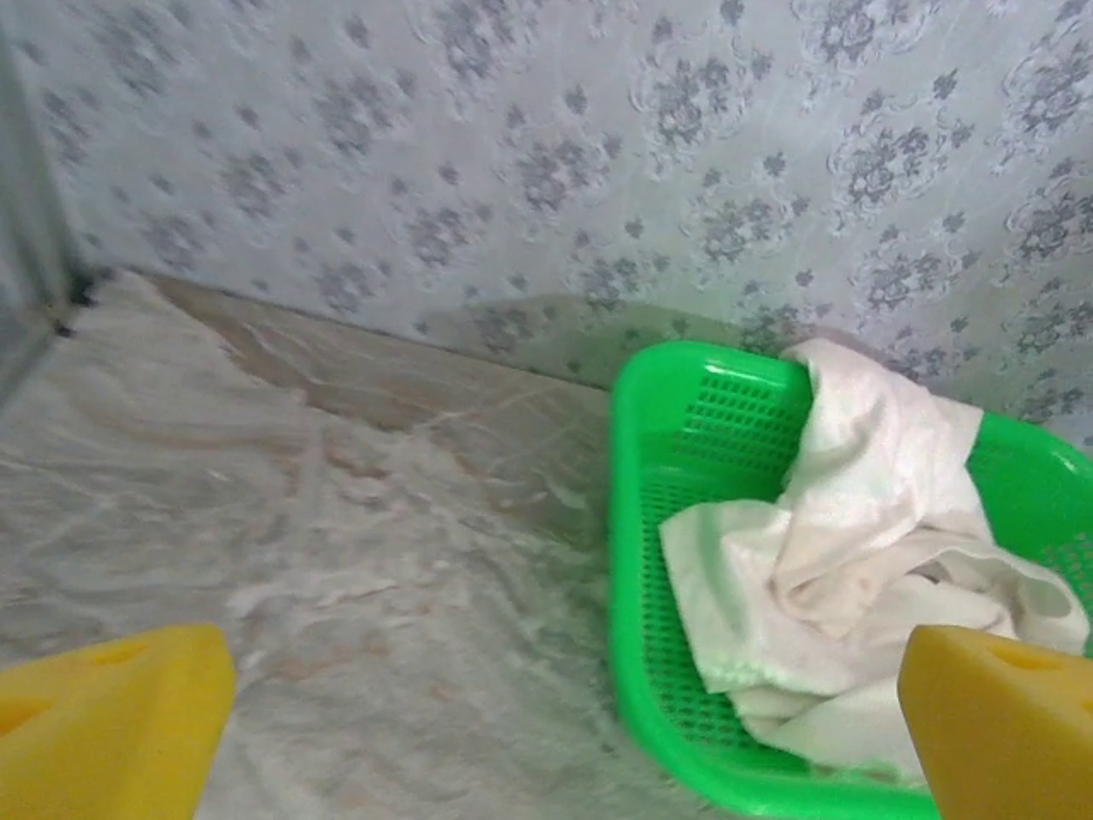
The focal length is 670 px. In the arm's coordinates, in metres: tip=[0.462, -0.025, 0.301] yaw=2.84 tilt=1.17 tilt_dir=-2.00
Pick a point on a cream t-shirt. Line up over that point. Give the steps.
Cream t-shirt: pixel (854, 547)
Where the gripper would land: below the image
Error right in the image ≈ 0.254 m
Error up in the image ≈ 0.173 m
Image right, in the arm's axes = (cos(yaw), sin(yaw)) = (cos(2.84), sin(2.84)) = (-0.955, 0.297)
Image up, in the arm's axes = (-sin(yaw), cos(yaw)) = (-0.297, -0.955)
Move = error right × image right + error up × image up = 0.254 × (-0.955, 0.297) + 0.173 × (-0.297, -0.955) = (-0.294, -0.090) m
Goal = tip + move = (0.462, -0.025) + (-0.294, -0.090) = (0.168, -0.115) m
Distance to move = √((-0.294)² + (-0.090)²) = 0.307 m
Already lined up (within 0.02 m)? 0.307 ≥ 0.02, so no
